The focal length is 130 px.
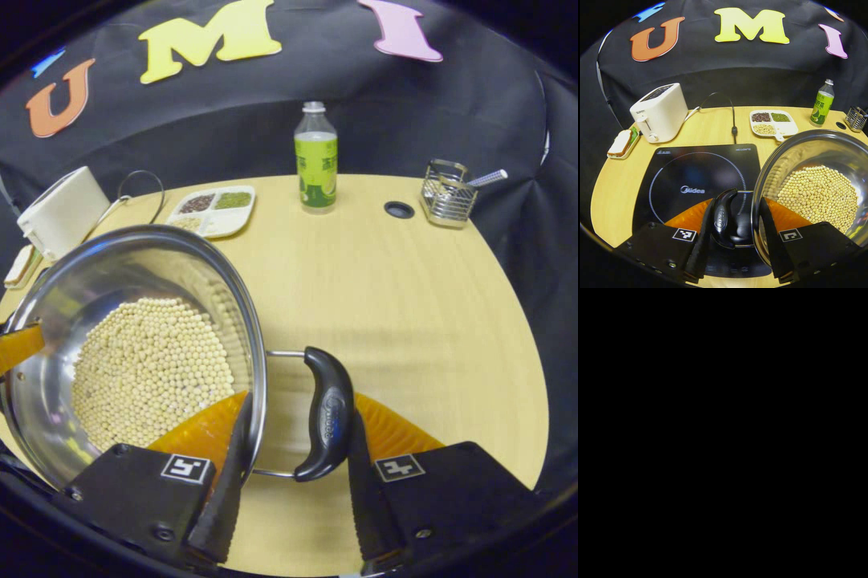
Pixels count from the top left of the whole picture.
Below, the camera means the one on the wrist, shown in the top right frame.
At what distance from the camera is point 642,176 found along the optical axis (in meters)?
0.299

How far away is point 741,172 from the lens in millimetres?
233

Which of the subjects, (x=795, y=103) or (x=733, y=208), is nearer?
(x=733, y=208)

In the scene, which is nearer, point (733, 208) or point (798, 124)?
point (733, 208)

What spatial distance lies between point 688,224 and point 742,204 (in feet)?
0.385

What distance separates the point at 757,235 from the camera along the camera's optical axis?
80mm

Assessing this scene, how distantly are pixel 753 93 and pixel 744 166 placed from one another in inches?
17.35

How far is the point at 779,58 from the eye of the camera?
0.401 meters

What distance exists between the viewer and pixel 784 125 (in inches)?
14.90

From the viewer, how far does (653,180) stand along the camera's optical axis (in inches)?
9.30

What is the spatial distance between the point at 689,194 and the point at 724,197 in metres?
0.106

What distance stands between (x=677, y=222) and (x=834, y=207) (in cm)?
21.7

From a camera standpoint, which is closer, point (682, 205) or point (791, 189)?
point (791, 189)

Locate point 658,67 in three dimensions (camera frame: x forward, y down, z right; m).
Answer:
(0.434, -0.400, -0.322)

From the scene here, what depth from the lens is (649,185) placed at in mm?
226

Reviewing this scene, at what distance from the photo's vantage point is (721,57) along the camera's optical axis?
0.425 metres

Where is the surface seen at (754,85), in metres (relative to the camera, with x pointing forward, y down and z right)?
(0.508, -0.301, 0.128)
